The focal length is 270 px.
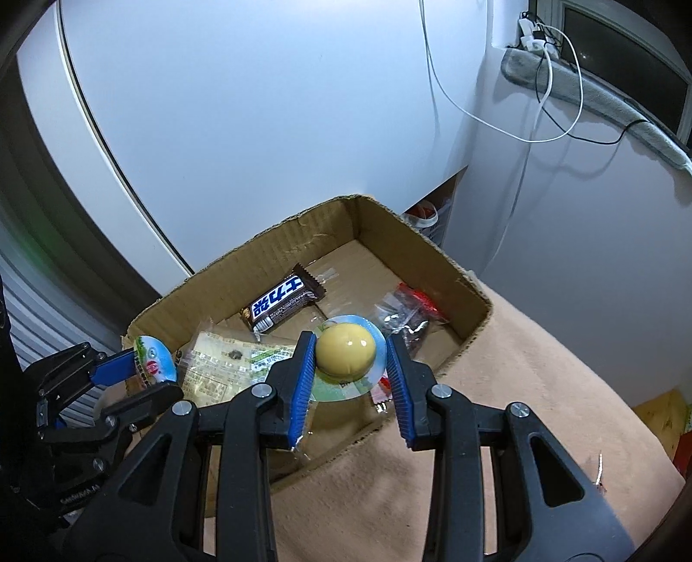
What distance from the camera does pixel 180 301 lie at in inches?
7.76

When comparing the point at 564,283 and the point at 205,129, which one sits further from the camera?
the point at 564,283

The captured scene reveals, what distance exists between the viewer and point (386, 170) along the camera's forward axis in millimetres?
385

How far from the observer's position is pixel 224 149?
200mm

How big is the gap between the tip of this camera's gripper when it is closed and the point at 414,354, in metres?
0.09

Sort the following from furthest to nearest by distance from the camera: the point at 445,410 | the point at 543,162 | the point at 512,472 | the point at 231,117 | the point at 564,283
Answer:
the point at 564,283
the point at 543,162
the point at 231,117
the point at 445,410
the point at 512,472

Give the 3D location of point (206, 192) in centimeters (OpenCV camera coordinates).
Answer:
(-13.0, -7.5, 21.2)

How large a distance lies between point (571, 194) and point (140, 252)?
0.71 metres

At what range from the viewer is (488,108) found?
44.2cm

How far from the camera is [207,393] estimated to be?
161 millimetres

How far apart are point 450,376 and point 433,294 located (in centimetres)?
7.0

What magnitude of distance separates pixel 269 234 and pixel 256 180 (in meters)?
0.07

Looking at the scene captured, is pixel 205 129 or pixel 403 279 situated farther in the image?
pixel 403 279

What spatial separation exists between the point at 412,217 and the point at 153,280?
0.57 metres

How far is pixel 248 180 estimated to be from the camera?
0.24m

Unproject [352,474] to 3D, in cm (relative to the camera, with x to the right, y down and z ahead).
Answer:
(0.3, 14.8, 15.5)

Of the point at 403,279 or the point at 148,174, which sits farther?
the point at 403,279

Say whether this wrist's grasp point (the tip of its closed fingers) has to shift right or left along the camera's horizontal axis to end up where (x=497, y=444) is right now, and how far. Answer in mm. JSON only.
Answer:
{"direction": "right", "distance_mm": 45}

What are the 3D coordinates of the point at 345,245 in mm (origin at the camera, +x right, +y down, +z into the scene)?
(-3, -29, 275)

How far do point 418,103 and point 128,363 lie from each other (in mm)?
452

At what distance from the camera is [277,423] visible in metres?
0.07

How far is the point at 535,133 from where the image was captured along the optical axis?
39.2 centimetres

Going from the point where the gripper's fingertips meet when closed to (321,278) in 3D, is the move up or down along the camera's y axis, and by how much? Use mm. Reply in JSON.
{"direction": "up", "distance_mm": 32}

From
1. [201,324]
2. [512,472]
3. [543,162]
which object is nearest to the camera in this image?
[512,472]

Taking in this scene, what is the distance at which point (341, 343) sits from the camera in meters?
0.11

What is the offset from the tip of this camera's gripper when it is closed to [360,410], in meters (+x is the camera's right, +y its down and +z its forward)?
(0.008, 0.066, 0.052)

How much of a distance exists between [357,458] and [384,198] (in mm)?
374
